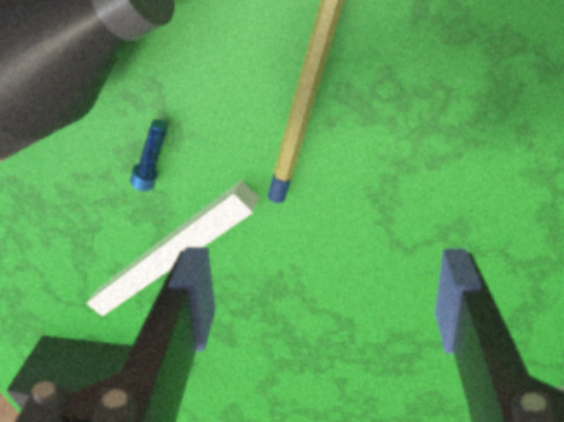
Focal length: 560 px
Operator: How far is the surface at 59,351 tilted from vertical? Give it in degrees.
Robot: About 0 degrees.
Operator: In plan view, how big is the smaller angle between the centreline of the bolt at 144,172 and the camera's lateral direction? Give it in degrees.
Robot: About 68 degrees.
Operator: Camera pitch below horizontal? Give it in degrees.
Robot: About 51 degrees.
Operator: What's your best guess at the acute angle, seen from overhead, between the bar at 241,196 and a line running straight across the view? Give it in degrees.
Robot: About 44 degrees.
